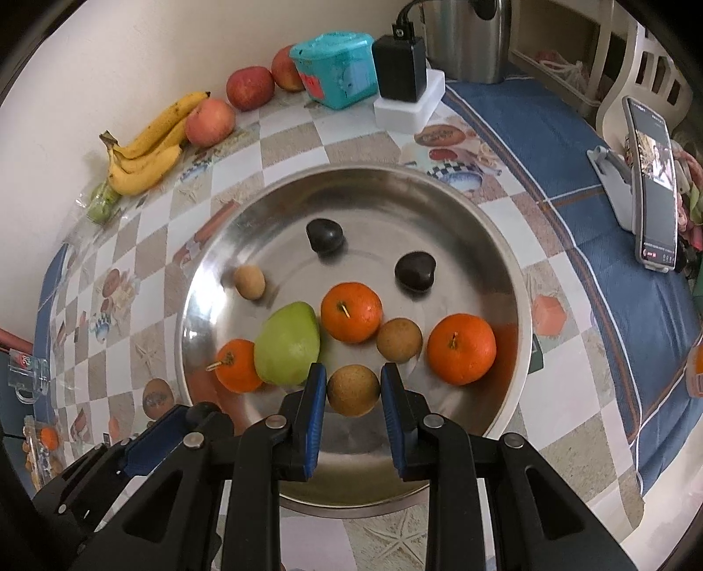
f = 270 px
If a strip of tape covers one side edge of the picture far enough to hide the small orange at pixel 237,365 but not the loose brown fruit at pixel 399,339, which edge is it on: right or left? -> left
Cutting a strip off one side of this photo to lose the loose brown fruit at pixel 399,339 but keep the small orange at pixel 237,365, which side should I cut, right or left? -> right
